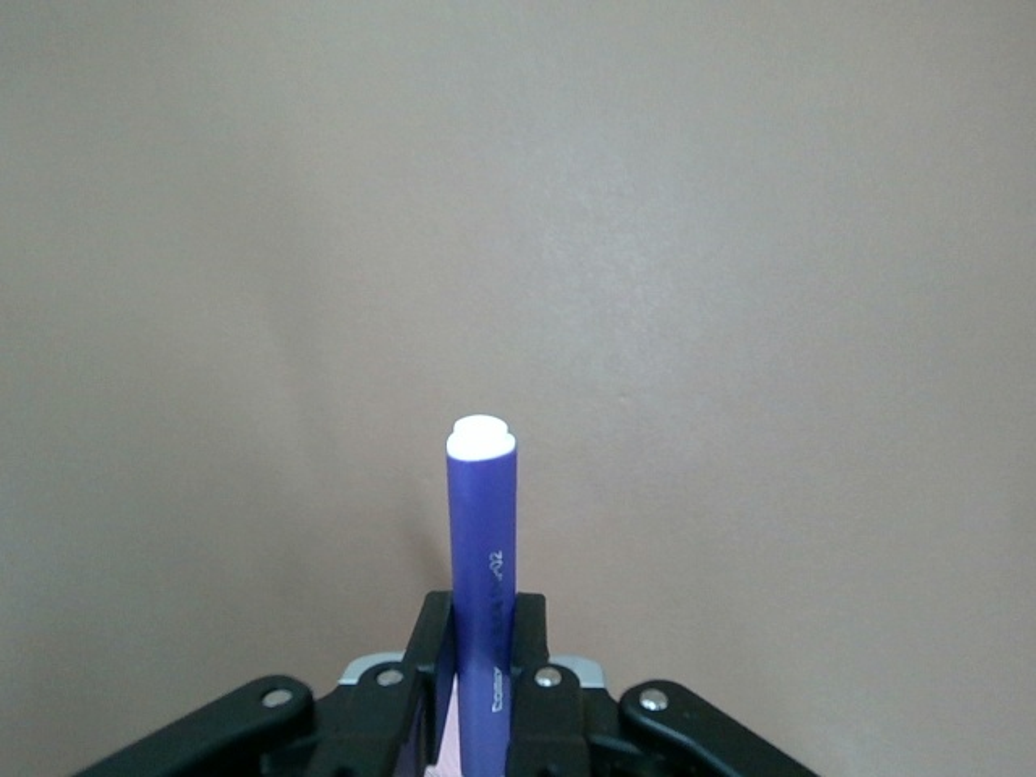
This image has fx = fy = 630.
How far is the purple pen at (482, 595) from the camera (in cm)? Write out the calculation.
Physical size: about 1.4 cm
Opposite edges: (452, 595), (513, 595)
Apparent size = 513 - 452 = 61 px
Distance from the camera = focal length * physical size / apparent size = 630 * 1.4 / 61 = 14.5 cm
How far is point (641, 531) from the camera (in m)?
0.333
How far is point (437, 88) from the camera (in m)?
0.349
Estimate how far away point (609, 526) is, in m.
0.333
